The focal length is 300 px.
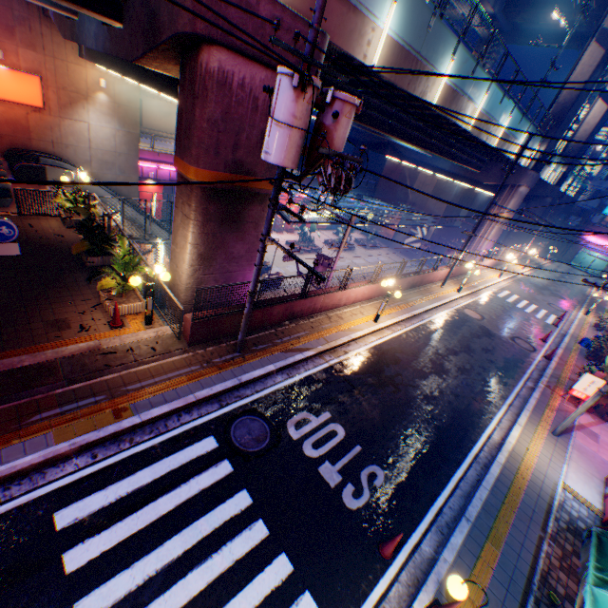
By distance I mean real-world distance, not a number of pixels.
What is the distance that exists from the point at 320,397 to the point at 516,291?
26.3m

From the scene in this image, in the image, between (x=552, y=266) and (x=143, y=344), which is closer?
(x=143, y=344)

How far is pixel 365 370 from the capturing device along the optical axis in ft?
38.6

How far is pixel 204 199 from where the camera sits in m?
9.09

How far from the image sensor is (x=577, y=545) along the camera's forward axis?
789 centimetres

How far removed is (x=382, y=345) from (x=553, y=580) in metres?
8.31

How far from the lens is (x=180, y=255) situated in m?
10.2

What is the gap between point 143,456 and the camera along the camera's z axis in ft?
22.5

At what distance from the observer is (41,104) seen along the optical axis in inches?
693

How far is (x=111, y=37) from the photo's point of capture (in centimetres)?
970

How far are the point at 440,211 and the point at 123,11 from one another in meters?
43.1

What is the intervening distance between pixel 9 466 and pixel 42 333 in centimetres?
376

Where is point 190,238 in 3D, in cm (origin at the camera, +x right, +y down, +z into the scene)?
(-359, -206, 962)

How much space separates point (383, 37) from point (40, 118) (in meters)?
19.9

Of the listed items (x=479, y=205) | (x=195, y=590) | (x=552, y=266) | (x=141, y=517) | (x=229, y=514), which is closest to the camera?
(x=195, y=590)

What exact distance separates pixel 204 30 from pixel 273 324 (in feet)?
28.6

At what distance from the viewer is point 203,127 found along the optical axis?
800 centimetres

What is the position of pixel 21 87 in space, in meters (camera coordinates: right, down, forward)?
(-15.60, -11.93, 16.78)

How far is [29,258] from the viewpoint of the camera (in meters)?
10.9

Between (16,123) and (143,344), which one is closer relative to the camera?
(143,344)

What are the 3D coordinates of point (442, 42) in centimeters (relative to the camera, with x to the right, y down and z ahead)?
(579, -1096, 1273)

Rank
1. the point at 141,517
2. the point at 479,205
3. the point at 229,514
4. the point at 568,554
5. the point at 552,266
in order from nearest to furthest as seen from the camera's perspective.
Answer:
the point at 141,517, the point at 229,514, the point at 568,554, the point at 552,266, the point at 479,205

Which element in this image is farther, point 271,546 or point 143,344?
point 143,344
